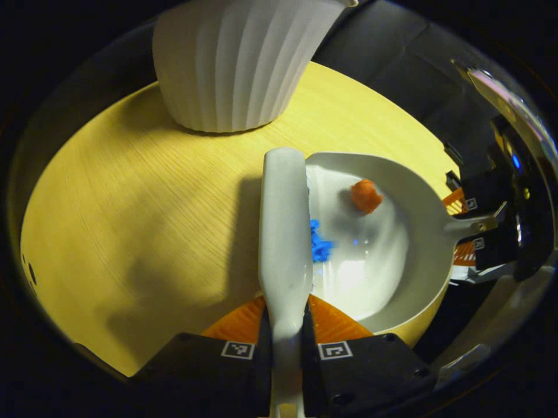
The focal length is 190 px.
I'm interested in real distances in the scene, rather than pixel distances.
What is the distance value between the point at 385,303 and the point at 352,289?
4.9cm

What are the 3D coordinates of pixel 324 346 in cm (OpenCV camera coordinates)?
(2.0, 7.0, 6.0)

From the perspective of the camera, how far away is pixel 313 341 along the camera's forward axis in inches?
2.68

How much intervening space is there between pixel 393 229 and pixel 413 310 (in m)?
0.109

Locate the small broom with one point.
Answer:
[285, 232]

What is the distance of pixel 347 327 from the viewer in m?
0.076

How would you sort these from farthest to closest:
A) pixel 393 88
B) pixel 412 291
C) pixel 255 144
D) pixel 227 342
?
pixel 393 88, pixel 255 144, pixel 412 291, pixel 227 342

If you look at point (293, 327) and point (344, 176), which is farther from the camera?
point (344, 176)

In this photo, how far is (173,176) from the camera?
0.180 meters

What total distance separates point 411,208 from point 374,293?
0.121 m

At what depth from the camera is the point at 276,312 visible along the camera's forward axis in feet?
0.294

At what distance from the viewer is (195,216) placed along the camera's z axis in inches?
6.80

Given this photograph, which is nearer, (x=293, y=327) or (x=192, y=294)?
(x=293, y=327)

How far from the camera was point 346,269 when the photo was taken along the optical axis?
0.540ft

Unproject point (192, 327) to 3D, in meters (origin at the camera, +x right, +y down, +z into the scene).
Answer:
(-0.087, 0.131, 0.132)

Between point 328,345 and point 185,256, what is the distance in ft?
0.492

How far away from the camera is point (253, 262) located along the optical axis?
0.550ft

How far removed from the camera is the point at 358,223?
0.187 meters
